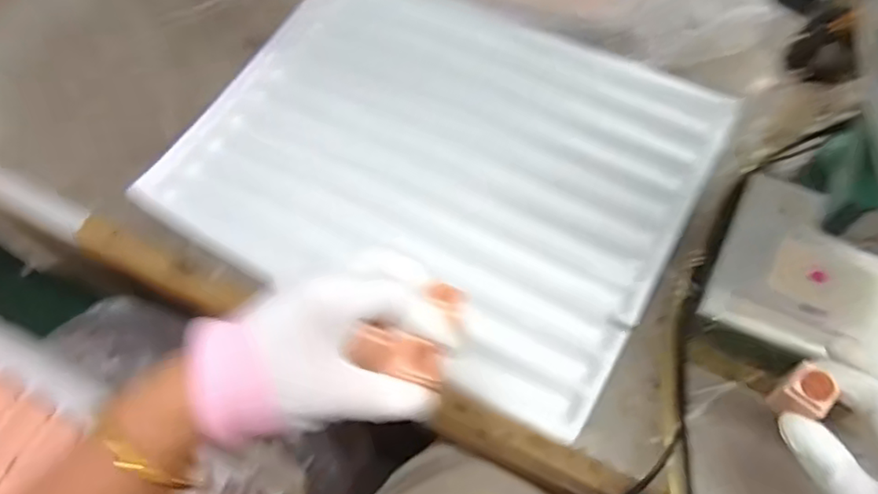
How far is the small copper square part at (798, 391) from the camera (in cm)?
33.8
